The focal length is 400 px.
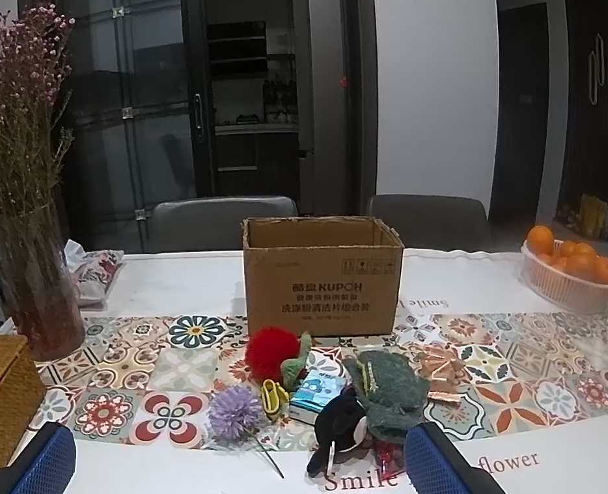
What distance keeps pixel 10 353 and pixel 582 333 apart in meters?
0.96

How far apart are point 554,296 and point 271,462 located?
0.69 metres

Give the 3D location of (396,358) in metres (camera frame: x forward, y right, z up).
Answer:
(0.444, 0.110, -0.126)

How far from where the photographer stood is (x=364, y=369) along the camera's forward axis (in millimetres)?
417

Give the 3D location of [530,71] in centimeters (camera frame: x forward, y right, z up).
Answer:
(269.2, 190.0, 149.9)

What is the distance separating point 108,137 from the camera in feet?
5.49

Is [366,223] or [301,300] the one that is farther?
[366,223]

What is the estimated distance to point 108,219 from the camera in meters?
1.83

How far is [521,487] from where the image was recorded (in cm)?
34.6

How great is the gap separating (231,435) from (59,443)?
35.1cm

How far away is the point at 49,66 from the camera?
1.428 ft

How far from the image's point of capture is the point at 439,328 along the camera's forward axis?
0.65 meters

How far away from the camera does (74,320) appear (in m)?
0.56

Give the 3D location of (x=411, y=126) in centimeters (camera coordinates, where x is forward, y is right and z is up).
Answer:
(164.9, 47.5, 52.9)

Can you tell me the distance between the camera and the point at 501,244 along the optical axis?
10.181 ft

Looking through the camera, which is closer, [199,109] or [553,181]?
[199,109]

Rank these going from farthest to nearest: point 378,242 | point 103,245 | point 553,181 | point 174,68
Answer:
1. point 553,181
2. point 103,245
3. point 174,68
4. point 378,242

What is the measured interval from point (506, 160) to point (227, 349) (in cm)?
339.0

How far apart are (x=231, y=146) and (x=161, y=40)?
6.488ft

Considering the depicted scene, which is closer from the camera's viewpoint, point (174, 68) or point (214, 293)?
point (214, 293)

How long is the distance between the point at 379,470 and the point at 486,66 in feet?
5.75

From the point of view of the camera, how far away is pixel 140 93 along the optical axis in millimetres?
1615

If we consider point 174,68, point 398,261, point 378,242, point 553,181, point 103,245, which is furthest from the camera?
point 553,181
